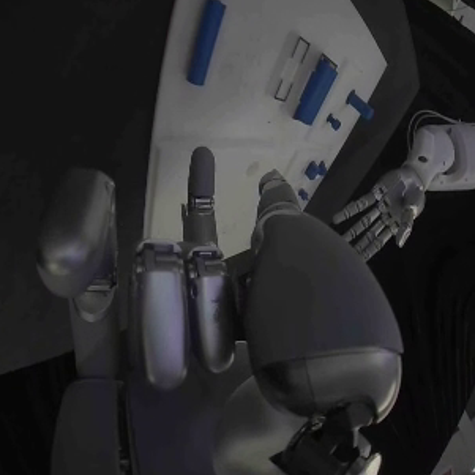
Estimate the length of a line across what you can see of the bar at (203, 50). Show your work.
Actual span ≈ 4.8 cm
Endpoints: (194, 83), (217, 1)
Span in the image = √((217 - 194)² + (83 - 1)²) = 85 px
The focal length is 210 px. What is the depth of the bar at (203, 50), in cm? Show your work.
Depth = focal length × actual span / span in the image = 210 × 4.8 / 85 = 11.9 cm
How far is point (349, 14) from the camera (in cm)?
18.7
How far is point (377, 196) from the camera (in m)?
0.358
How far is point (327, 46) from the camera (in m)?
0.201
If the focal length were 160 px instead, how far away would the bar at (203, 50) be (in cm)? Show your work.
Depth = focal length × actual span / span in the image = 160 × 4.8 / 85 = 9.0 cm
